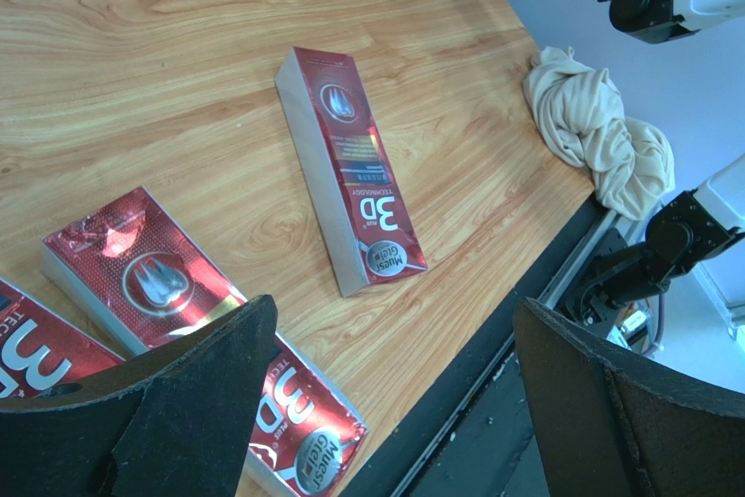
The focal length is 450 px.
> which way does the red carton at (376, 254) need to move to get to the red toothpaste at (21, 353)? left or right?
left
> Does the red carton at (376, 254) lie closer to the camera than the red toothpaste at (21, 353), or farther from it?
farther
> Looking at the picture, is the red carton at (376, 254) down or up from the red toothpaste at (21, 353)? Just say which.
up
